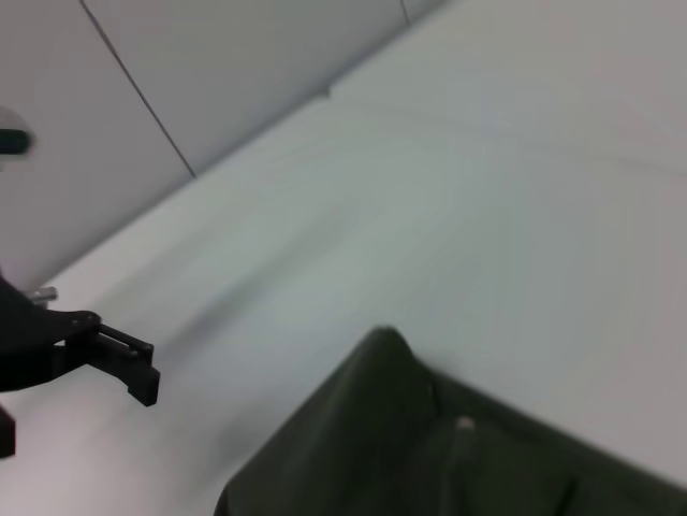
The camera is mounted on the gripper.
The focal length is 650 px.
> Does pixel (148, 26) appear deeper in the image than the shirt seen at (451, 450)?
yes
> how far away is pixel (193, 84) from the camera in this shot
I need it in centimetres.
82.7 centimetres
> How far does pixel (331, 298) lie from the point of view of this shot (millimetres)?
542 millimetres
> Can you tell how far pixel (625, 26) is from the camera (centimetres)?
68.7 centimetres
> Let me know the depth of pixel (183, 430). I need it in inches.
19.7 inches
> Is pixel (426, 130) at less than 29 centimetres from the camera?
no
